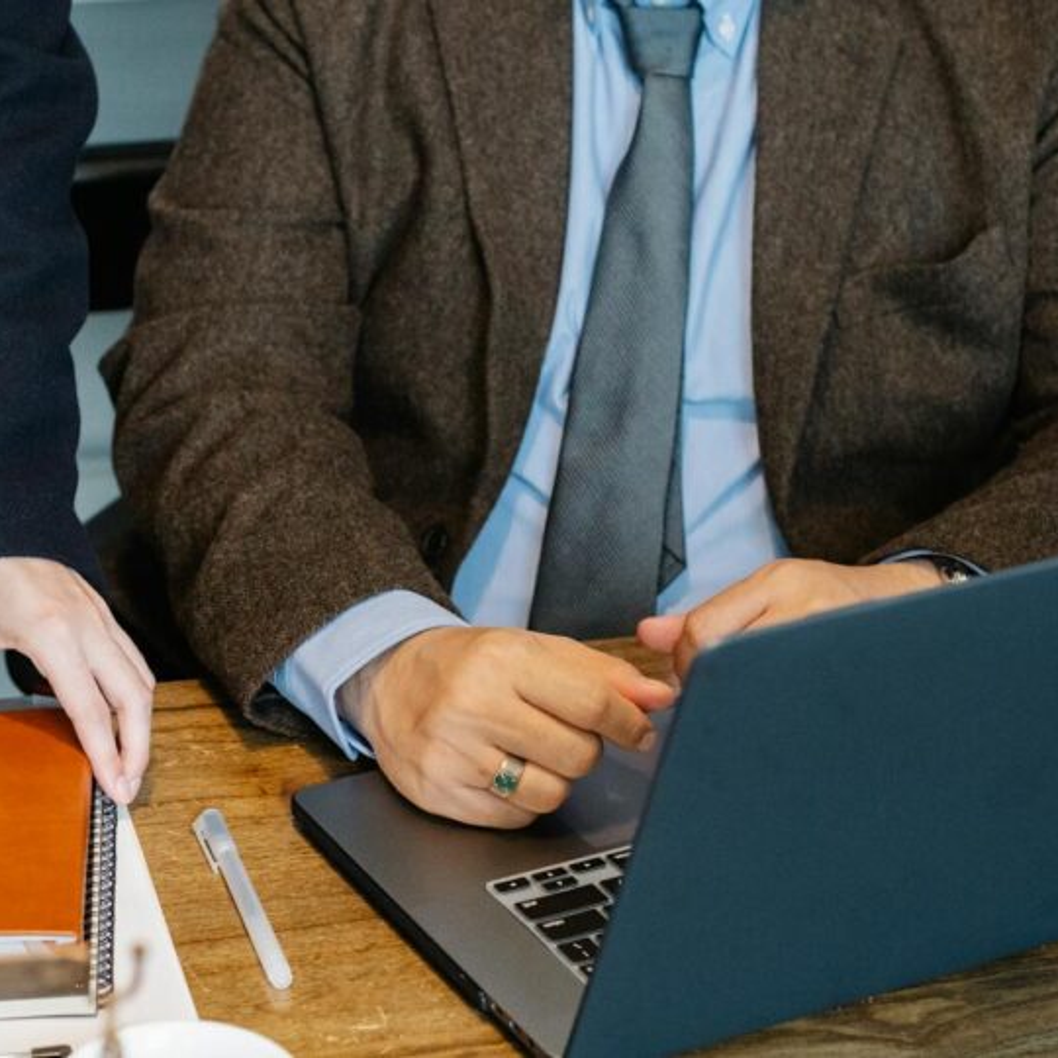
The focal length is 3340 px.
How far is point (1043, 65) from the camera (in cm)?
187.7
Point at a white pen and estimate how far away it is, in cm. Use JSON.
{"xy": [243, 896], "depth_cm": 147.4}
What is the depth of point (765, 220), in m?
1.902
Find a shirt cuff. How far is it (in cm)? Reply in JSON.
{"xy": [351, 657], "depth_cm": 163.7}
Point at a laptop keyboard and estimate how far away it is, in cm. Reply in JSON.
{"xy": [567, 904], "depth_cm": 145.6}
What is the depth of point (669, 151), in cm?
190.9
